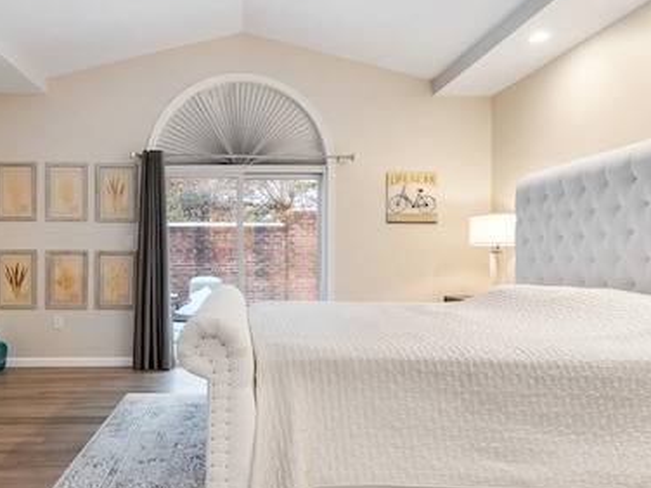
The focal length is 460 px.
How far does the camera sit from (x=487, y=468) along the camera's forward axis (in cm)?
146

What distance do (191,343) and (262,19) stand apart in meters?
3.32

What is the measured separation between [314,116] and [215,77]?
0.95 metres

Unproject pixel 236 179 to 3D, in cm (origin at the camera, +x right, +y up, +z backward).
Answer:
(-83, 59, -414)

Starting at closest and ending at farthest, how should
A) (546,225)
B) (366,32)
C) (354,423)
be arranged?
(354,423)
(546,225)
(366,32)

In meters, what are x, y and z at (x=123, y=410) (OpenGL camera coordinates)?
(-1.25, -1.03, -2.64)

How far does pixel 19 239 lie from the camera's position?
11.9 feet

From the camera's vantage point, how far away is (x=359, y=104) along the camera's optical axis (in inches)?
169

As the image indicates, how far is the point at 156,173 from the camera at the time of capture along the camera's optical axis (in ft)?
12.4

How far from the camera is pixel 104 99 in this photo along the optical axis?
3.85 m

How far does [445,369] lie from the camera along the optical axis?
1460 millimetres

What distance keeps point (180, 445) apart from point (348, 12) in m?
3.15

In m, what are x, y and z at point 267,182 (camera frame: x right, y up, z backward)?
(-0.56, 0.56, -4.23)

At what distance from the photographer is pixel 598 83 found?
319cm

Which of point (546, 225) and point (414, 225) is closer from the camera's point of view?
point (546, 225)

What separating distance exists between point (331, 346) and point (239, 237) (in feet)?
9.24

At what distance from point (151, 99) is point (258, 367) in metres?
3.34

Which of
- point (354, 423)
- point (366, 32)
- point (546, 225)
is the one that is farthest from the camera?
point (366, 32)

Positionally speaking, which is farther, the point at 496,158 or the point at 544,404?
the point at 496,158

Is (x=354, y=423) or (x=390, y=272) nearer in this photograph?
(x=354, y=423)

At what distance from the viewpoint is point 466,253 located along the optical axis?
4.42 metres

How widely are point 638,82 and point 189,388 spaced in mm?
3295

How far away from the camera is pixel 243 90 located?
4122mm
